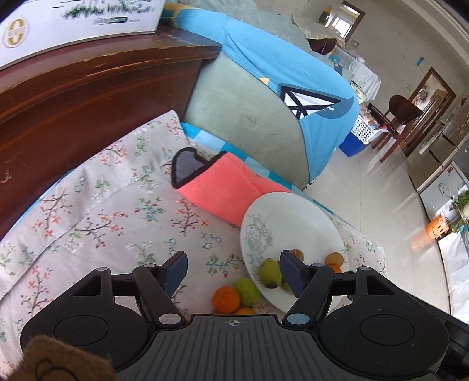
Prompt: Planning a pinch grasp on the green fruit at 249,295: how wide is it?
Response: 2.2 centimeters

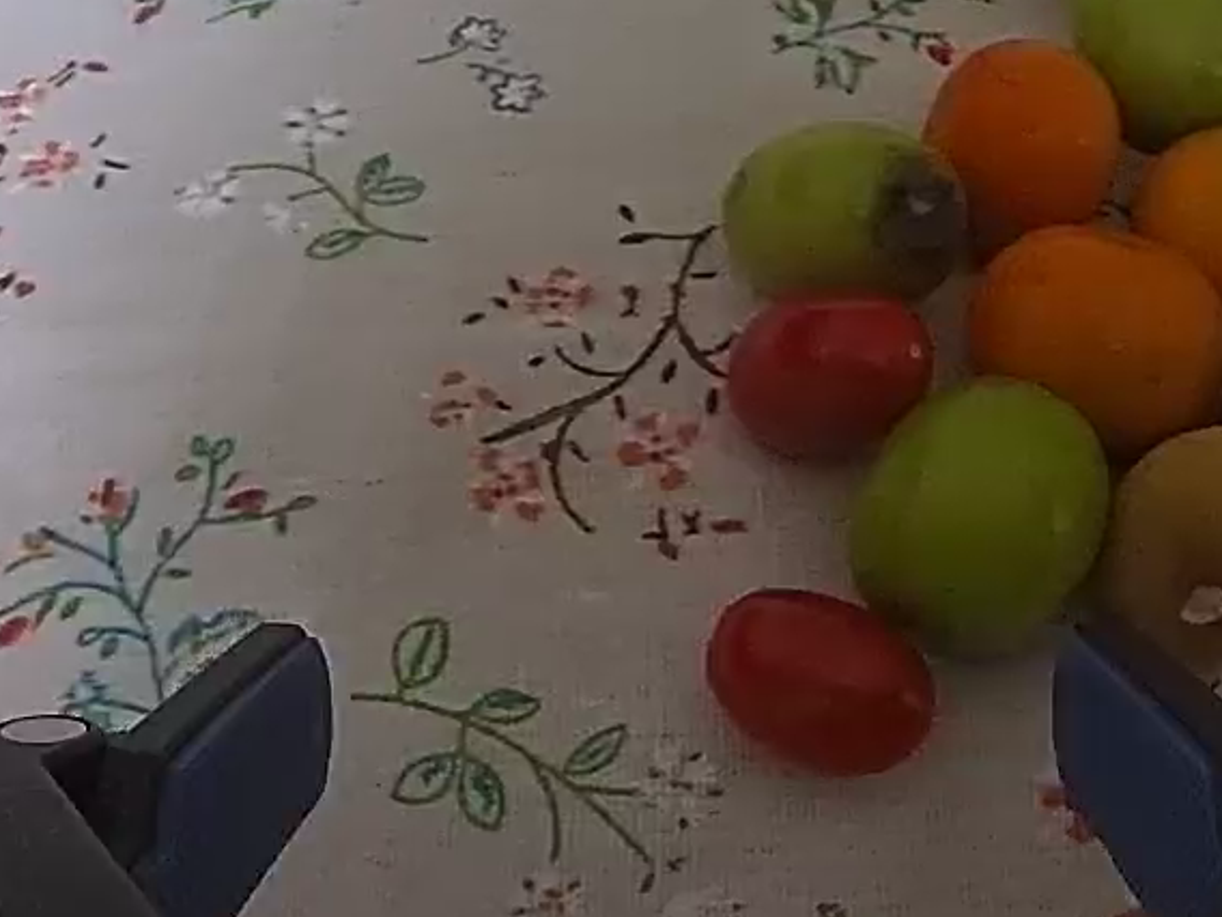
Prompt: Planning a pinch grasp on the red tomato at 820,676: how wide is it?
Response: 2.7 centimeters

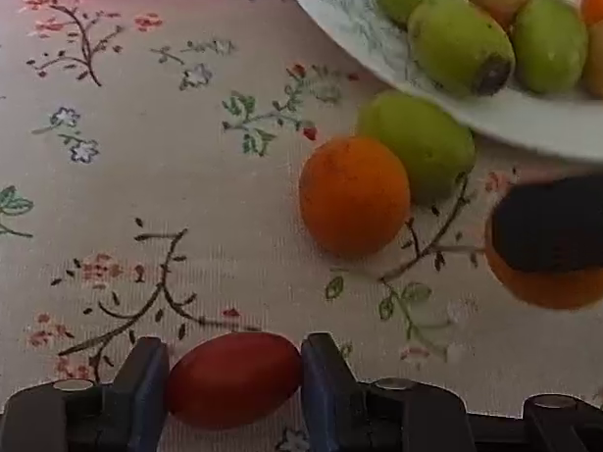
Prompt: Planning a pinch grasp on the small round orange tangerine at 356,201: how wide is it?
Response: 2.9 centimeters

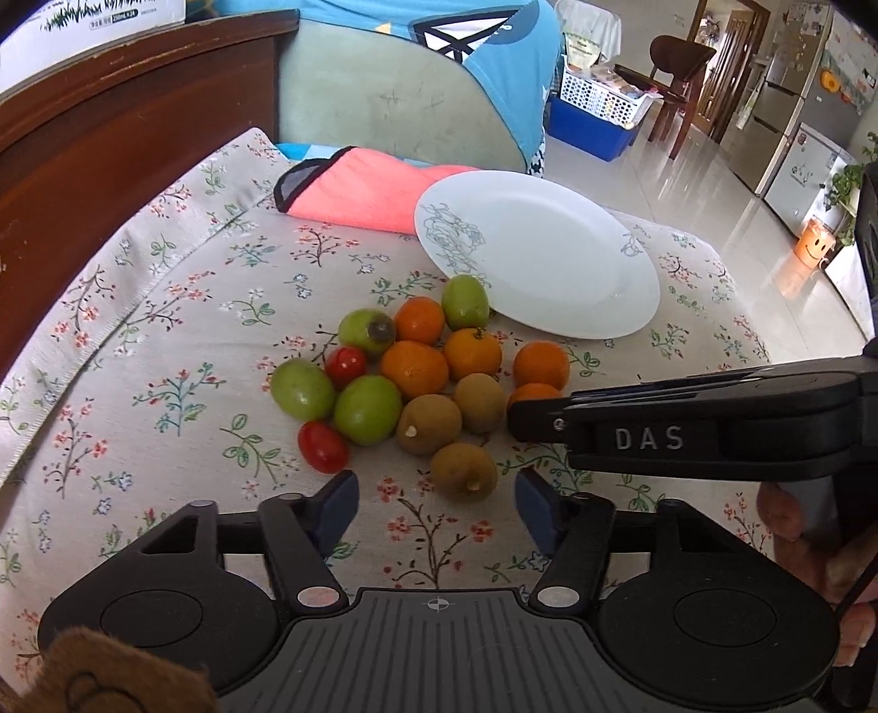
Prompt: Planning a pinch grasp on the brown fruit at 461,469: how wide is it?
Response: 2.8 centimeters

